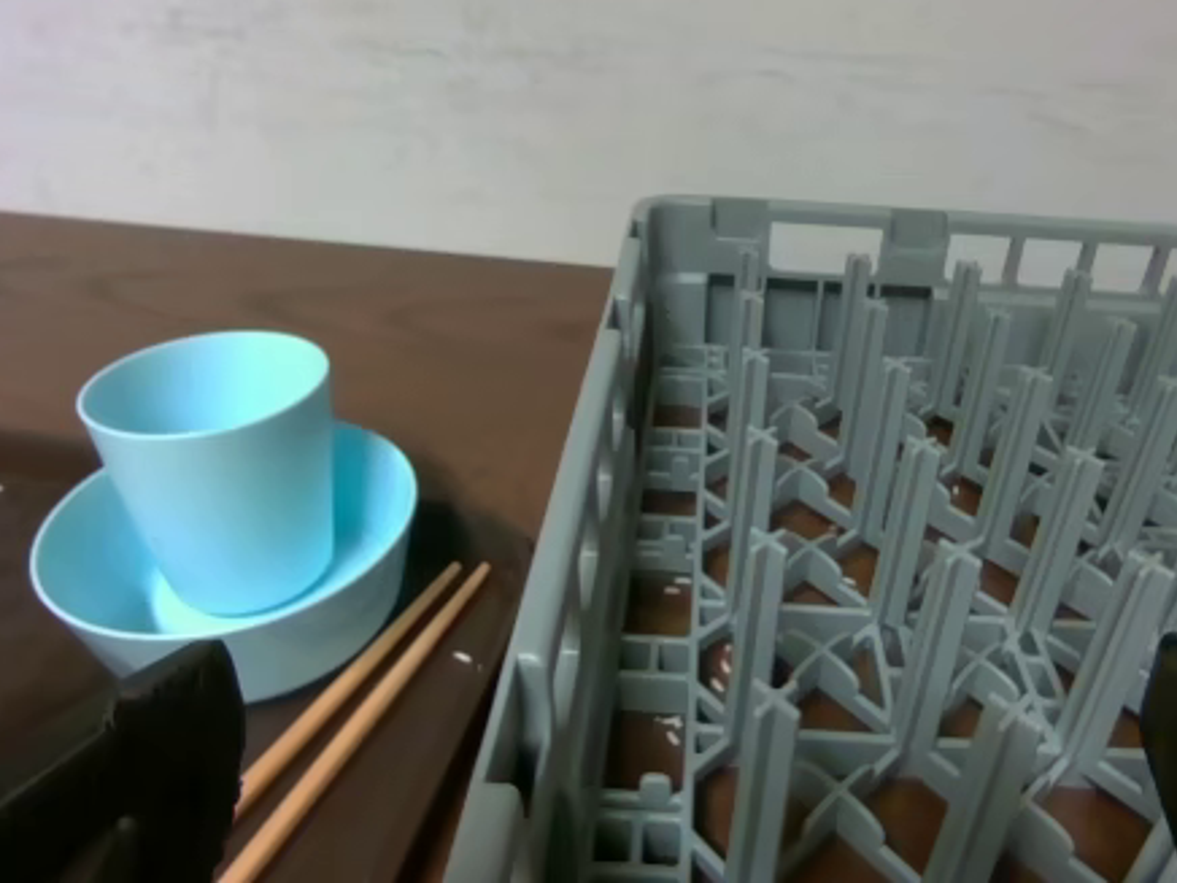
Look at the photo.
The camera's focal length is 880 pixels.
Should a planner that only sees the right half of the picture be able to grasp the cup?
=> No
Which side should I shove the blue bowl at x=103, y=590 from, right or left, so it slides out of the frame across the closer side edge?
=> Right
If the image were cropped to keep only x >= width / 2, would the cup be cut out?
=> Yes
